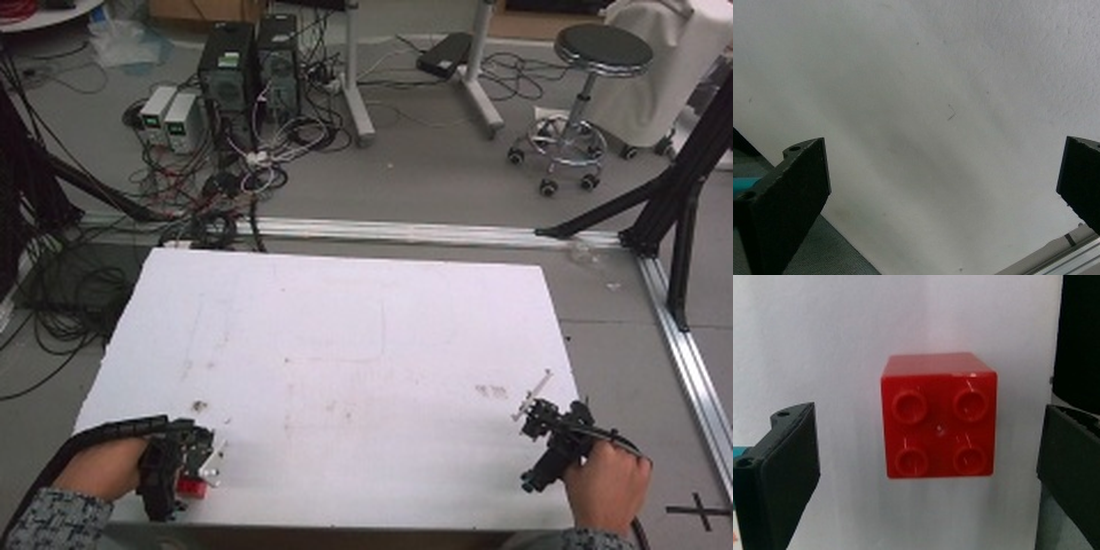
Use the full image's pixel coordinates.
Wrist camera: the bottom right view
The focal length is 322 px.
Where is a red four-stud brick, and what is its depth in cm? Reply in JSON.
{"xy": [939, 414], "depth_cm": 9.6}
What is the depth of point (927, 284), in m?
0.117
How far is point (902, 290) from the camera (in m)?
0.119
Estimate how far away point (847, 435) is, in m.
0.137
